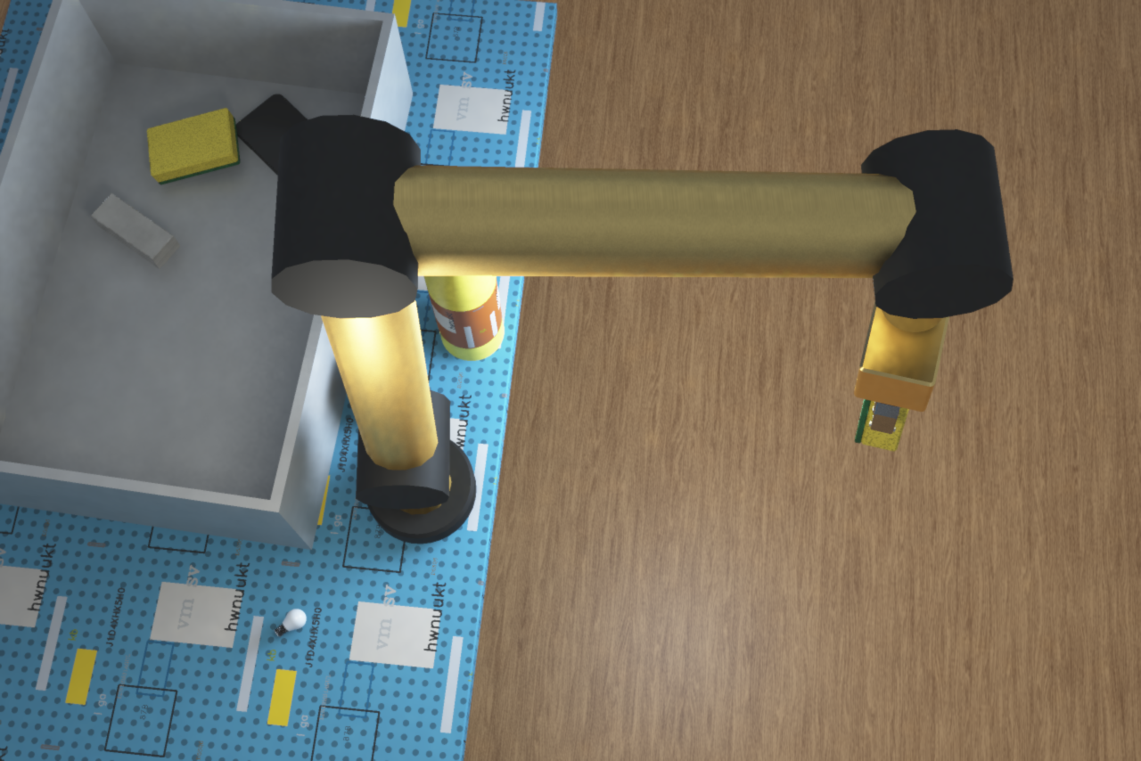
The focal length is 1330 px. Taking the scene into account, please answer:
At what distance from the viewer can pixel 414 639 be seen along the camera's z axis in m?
1.458

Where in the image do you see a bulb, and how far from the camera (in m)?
(291,622), 1.446 m

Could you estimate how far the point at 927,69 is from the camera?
2.744 meters

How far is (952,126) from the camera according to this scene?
8.852 feet

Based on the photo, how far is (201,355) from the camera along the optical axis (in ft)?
5.160

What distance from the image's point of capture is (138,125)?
1682 mm

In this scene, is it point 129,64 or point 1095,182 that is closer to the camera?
point 129,64

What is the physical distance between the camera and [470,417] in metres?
1.545

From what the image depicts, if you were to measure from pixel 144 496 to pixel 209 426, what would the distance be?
194 mm

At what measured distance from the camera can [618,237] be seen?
87.1 centimetres

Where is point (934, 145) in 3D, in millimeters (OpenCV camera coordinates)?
(250, -161, 911)

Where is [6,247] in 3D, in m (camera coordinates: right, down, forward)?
(-0.637, -0.151, 1.498)

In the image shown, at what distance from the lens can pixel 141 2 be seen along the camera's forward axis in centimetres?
157.2

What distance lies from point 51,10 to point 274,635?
770 mm

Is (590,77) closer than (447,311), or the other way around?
(447,311)

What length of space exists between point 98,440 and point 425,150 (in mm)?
529

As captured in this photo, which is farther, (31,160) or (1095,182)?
(1095,182)

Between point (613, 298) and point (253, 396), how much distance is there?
1134 mm
